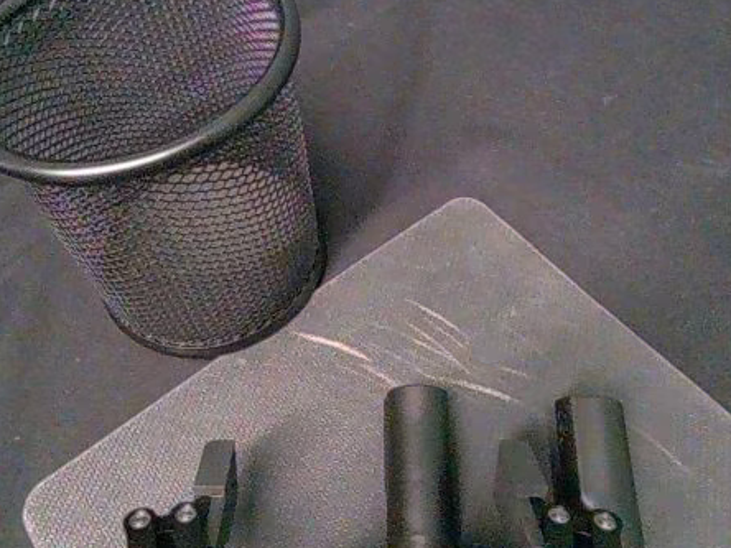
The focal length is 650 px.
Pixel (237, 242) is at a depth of 7 in.
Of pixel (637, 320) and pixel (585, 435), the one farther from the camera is pixel (637, 320).
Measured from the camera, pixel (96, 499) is 8 in away.
